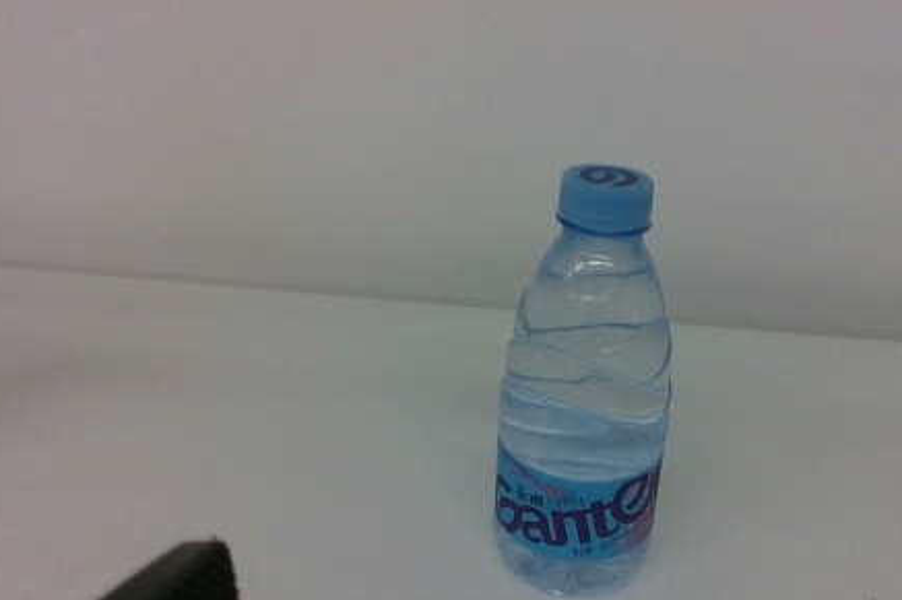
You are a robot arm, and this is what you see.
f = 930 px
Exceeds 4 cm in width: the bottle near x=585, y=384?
yes
